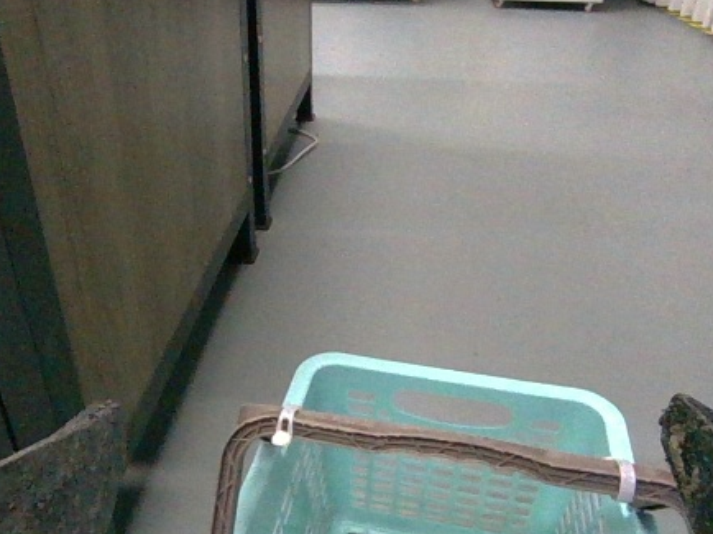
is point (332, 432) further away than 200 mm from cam yes
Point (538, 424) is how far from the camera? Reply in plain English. The estimated depth of point (538, 424) from the camera is 598 mm.
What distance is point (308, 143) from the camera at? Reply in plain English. The z-distance from the camera to point (308, 143) is 1660 mm.
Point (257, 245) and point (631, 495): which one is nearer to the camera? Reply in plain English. Of point (257, 245) and point (631, 495), nearest the camera position is point (631, 495).
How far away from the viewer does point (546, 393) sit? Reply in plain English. The range from the camera to point (546, 393) is 585 mm.
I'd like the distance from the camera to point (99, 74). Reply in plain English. Point (99, 74) appears at a camera distance of 495 mm.
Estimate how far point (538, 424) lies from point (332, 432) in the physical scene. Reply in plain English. Taking depth into account, point (332, 432) and point (538, 424) are 281 mm apart.
